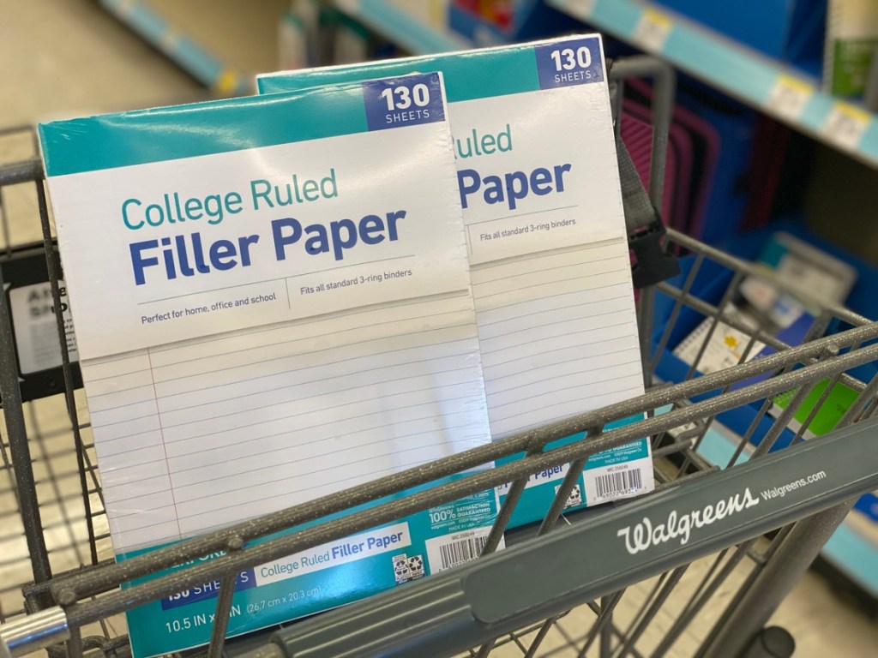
the barcode on package @ (455, 548) distance from lens:
67 cm.
the lined notebook paper @ (273, 323) distance from lens:
63 cm.
the black strap distance from lens:
75 cm.
the spot at (350, 150) distance from lens:
63 cm.
the spot at (387, 243) distance from lens:
64 cm.
the spot at (248, 132) distance from lens:
62 cm.
the spot at (604, 369) depth value:
70 cm.
